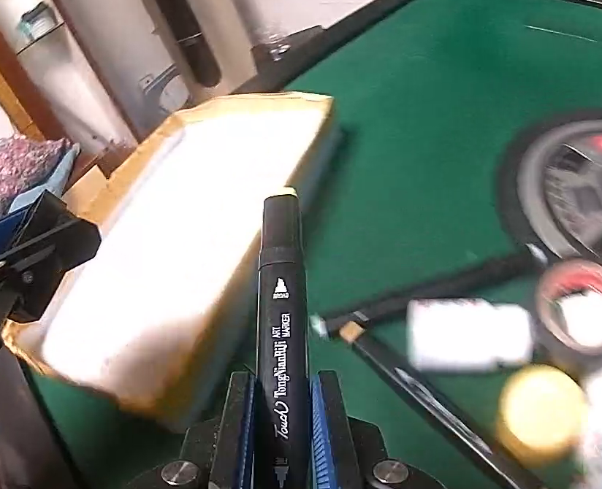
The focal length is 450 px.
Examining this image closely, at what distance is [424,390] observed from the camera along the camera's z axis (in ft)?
0.693

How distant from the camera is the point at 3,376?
29.7cm

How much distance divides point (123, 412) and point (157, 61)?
198.6cm

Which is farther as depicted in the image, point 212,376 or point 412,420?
point 212,376

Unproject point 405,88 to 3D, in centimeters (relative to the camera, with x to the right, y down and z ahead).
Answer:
(10.4, -15.5, 41.8)

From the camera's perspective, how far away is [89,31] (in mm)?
1625

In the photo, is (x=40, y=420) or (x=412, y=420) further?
(x=40, y=420)

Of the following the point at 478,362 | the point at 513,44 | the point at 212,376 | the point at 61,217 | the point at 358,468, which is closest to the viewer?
the point at 358,468

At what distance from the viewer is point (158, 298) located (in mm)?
306

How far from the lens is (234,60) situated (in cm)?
189.3

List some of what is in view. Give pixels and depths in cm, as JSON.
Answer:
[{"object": "black art marker", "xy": [282, 408], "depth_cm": 10.4}]

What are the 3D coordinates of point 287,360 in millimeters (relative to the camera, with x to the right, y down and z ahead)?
(-3, 30, 112)

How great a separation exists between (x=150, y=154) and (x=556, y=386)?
39.1cm

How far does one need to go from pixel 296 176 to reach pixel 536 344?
0.613ft

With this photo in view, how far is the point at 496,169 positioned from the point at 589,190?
7.3 centimetres

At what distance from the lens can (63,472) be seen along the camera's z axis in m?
0.227

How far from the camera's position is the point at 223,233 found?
12.93 inches

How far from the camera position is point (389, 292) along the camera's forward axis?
261mm
